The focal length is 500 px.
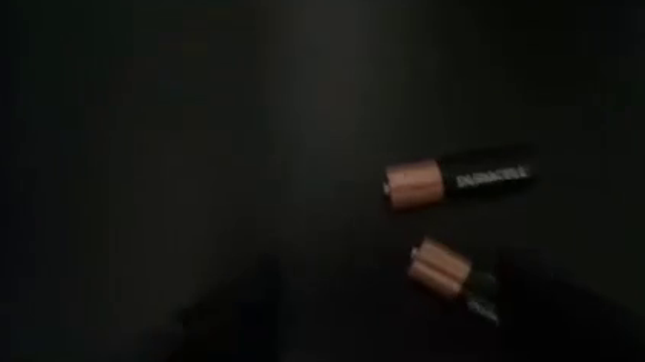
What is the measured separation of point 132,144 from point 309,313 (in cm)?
8.5

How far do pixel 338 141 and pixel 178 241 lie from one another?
0.064 meters

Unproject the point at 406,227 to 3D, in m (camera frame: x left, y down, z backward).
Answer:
(-0.028, 0.016, -0.165)

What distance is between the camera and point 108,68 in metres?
0.183

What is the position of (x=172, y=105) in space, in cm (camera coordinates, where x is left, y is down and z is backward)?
(5.3, -2.7, -17.9)

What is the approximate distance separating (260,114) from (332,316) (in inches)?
2.88

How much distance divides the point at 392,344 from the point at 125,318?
0.293 ft

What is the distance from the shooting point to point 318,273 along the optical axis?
0.165m

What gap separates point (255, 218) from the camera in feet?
0.557

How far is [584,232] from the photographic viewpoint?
0.528ft

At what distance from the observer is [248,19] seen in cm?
18.1

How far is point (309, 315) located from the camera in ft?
0.536

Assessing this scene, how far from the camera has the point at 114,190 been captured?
175 millimetres

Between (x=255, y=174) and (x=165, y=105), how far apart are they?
0.042 m

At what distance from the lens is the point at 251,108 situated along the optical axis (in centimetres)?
17.6

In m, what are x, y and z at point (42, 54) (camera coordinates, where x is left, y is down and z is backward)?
(0.103, -0.046, -0.186)

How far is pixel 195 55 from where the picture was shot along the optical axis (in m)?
0.181
